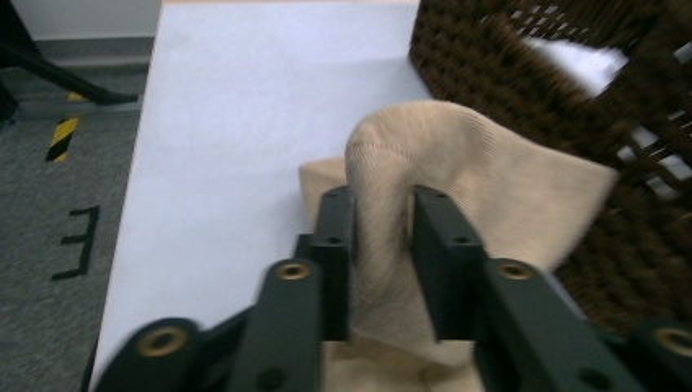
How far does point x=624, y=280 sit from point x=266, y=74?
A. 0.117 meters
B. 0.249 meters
B.
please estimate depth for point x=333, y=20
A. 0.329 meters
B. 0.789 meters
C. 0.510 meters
A.
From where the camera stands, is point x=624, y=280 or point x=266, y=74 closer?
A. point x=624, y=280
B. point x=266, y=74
A.
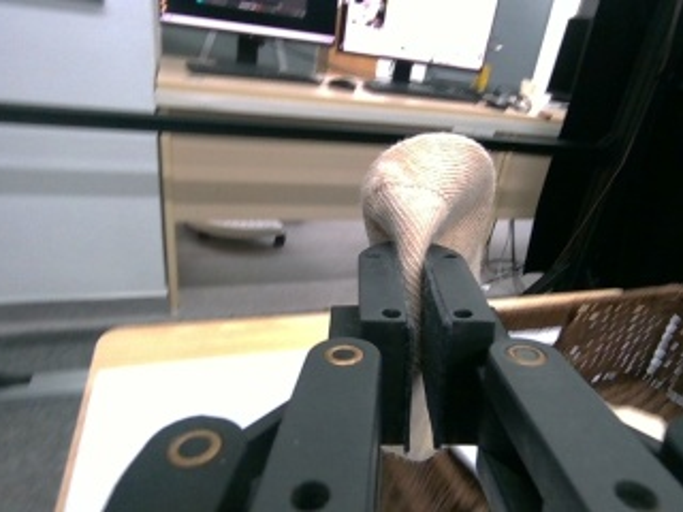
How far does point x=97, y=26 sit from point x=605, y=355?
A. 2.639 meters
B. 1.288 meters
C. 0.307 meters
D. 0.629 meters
B.
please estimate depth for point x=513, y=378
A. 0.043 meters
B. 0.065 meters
B.
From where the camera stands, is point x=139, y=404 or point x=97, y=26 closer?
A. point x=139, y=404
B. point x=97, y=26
A.
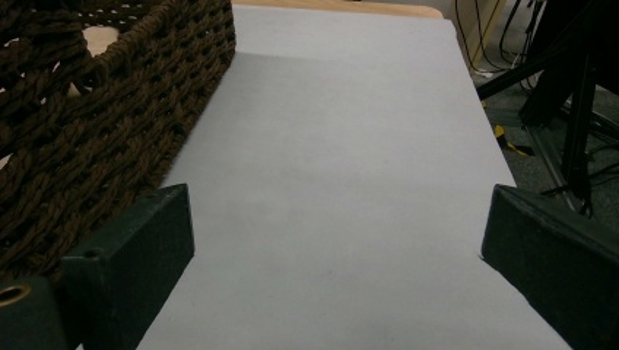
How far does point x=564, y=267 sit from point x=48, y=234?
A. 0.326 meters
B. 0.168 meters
B.
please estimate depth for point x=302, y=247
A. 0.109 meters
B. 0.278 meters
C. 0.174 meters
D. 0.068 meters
C.
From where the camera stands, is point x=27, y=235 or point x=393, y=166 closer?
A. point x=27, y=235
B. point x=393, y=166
A.
